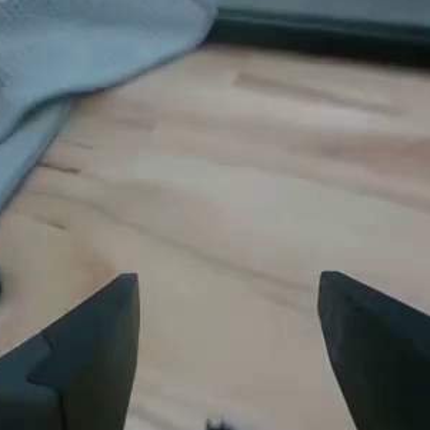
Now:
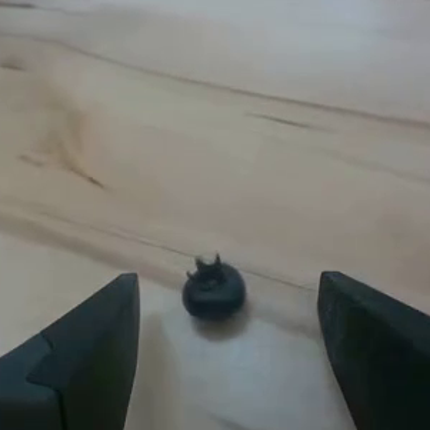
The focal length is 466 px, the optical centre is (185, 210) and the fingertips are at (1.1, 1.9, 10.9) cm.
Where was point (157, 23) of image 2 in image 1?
[177, 199]
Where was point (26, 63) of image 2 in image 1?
[69, 224]
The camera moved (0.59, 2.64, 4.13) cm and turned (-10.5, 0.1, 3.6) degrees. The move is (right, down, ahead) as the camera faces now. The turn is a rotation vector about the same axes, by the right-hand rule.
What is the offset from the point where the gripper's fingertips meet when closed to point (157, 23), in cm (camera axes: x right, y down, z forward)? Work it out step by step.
In image 1: (177, 199)
Lens distortion: small
Corrected for the turn = (177, 199) rotated by (10.5, -0.1, -3.6) degrees = (173, 113)
Parallax in y = 113 - 23 = 90 px
Pixels from centre = 113 - 210 = -97 px
Depth = (focal length * move down - pixels from centre * move ahead) / parallax = (466 * 2.64 - (-97) * 4.13) / 90 = (1230.24 - (-400.61)) / 90 = 1630.85 / 90 = 18.1 cm
Right of the camera = (x - centre x) * depth / focal length = (157 - 185) * 18.1 / 466 = -1.1 cm
Down from the camera = (y - centre y) * depth / focal length = (23 - 210) * 18.1 / 466 = -7.3 cm
From the fingertips = (right, down, depth) - fingertips = (-1.1, -7.3, 18.1) - (1.1, 1.9, 10.9) = (-2.2, -9.2, 7.2) cm
Would the fingertips close on that exact spot? no
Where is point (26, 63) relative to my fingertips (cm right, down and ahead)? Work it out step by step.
In image 1: (69, 224)
Lens distortion: small
Corrected for the turn = (69, 224) rotated by (10.5, -0.1, -3.6) degrees = (65, 145)
Parallax in y = 145 - 63 = 82 px
Pixels from centre = 145 - 210 = -65 px
Depth = (focal length * move down - pixels from centre * move ahead) / parallax = (466 * 2.64 - (-65) * 4.13) / 82 = (1230.24 - (-268.45)) / 82 = 1498.69 / 82 = 18.3 cm
Right of the camera = (x - centre x) * depth / focal length = (26 - 185) * 18.3 / 466 = -6.2 cm
Down from the camera = (y - centre y) * depth / focal length = (63 - 210) * 18.3 / 466 = -5.8 cm
From the fingertips = (right, down, depth) - fingertips = (-6.2, -5.8, 18.3) - (1.1, 1.9, 10.9) = (-7.3, -7.7, 7.4) cm
Would the fingertips close on that exact spot? no
